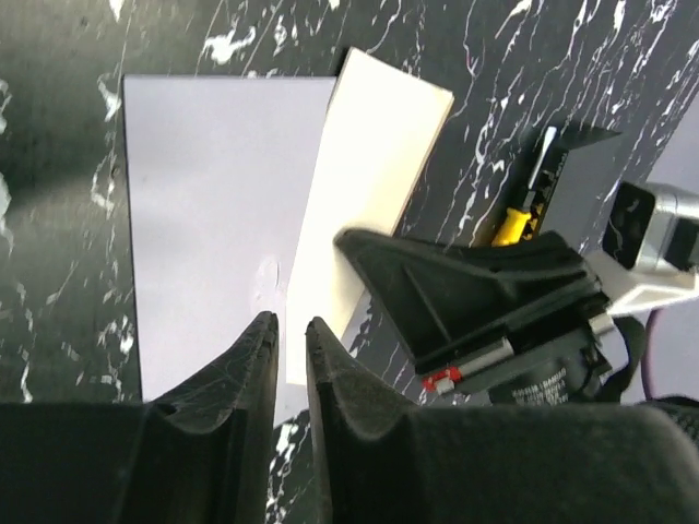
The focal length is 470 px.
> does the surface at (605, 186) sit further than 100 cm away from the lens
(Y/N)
N
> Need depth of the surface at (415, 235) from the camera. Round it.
33 cm
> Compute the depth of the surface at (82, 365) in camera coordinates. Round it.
19 cm
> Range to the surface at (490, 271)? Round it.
25 cm
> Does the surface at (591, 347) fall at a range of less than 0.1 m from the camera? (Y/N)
N
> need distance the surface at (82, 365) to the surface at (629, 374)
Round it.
27 cm
